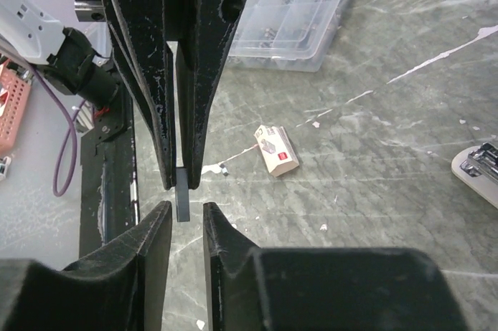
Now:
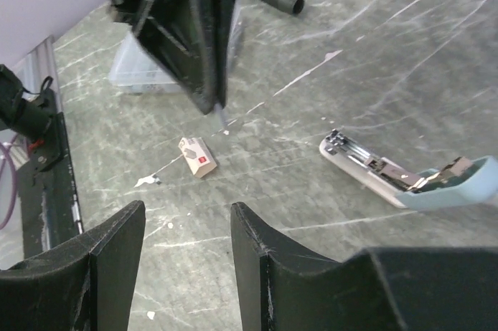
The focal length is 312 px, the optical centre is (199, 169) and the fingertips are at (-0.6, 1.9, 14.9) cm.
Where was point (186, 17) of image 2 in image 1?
out of view
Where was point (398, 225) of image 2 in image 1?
out of view
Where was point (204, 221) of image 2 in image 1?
[275, 230]
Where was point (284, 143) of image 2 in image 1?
[396, 149]
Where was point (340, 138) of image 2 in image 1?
[492, 155]
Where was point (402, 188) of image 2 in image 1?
out of view
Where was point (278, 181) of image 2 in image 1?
[380, 198]
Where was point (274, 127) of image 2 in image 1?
[384, 125]
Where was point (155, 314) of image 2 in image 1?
[204, 325]
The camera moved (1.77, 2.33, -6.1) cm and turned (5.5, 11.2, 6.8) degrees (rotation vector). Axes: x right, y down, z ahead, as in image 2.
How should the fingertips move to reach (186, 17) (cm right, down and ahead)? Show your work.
Same point in image 1: out of view, so can't triangulate
Depth ≈ 21.4 cm
Right of the camera = (x - centre x) · depth / focal length = (186 - 199) · 21.4 / 312 = -0.9 cm
Down from the camera = (y - centre y) · depth / focal length = (17 - 169) · 21.4 / 312 = -10.4 cm
Offset = (right, down, depth) - fingertips = (-0.9, -10.4, 21.4) - (-0.6, 1.9, 14.9) = (-0.3, -12.3, 6.5) cm
If I closed now, would that point be between the fingertips? no
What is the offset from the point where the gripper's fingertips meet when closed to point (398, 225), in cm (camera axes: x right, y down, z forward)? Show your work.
Same point in image 1: out of view, so can't triangulate
Depth ≈ 28.9 cm
Right of the camera ≈ 18.7 cm
Down from the camera ≈ 5.2 cm
Offset = (right, down, depth) - fingertips = (18.7, 5.2, 28.9) - (-0.6, 1.9, 14.9) = (19.3, 3.3, 14.0) cm
If I closed now, would that point be between the fingertips? no
